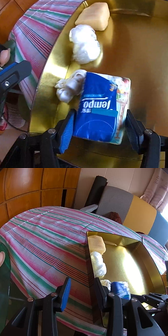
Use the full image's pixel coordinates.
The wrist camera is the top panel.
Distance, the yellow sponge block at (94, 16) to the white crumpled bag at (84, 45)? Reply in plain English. Around 0.060 m, point to point.
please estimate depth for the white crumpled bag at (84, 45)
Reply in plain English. The camera is 0.148 m from the white crumpled bag at (84, 45).
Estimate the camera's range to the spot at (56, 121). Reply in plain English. The depth is 0.152 m.
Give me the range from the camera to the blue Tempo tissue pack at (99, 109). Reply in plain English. Approximately 0.104 m.
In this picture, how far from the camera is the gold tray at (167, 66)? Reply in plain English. Somewhere near 0.120 m.
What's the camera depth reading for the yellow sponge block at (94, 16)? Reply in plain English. Around 0.151 m.
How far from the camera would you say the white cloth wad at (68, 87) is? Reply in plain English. About 0.132 m from the camera.
